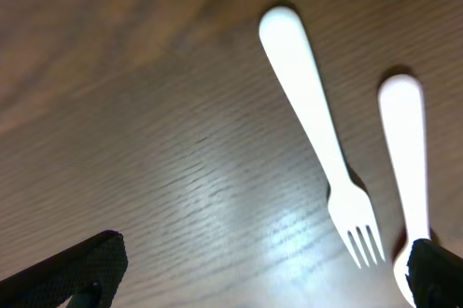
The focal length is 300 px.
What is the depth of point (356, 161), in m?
0.183
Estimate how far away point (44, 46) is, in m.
0.168
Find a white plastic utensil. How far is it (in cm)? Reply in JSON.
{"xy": [400, 91], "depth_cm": 16.5}
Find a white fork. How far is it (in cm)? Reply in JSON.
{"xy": [282, 34], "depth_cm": 15.6}
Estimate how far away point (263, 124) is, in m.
0.178
